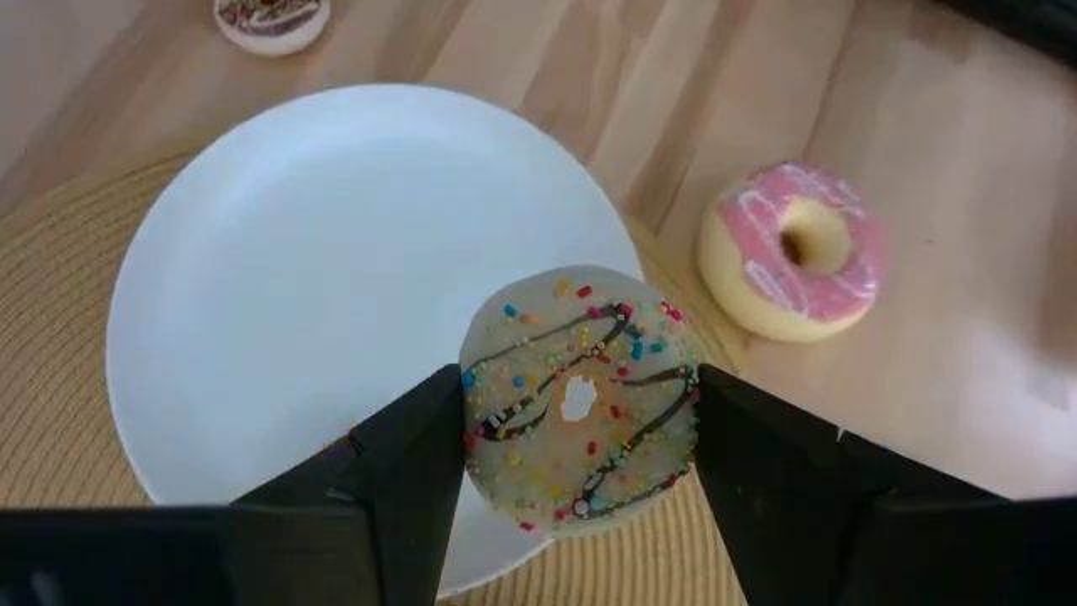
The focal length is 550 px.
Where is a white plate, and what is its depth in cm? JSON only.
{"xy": [387, 199], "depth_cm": 23.5}
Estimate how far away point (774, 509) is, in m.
0.074
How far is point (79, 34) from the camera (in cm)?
23.6
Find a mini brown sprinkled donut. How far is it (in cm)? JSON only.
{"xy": [578, 356], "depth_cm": 9.3}
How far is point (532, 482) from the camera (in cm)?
9.3
